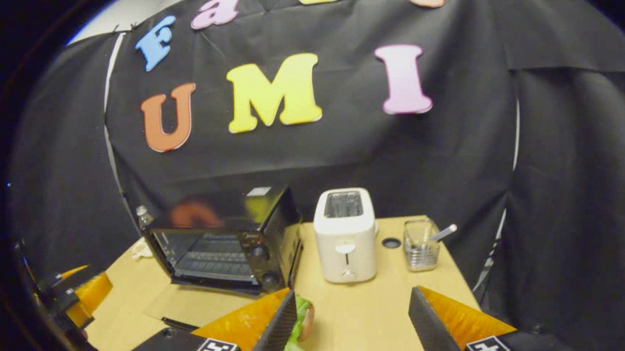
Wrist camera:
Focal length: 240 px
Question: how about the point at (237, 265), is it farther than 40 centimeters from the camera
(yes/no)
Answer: Yes

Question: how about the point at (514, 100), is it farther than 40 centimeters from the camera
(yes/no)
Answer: Yes

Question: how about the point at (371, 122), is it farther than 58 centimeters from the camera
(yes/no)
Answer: Yes

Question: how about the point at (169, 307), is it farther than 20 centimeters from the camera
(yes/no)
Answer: Yes

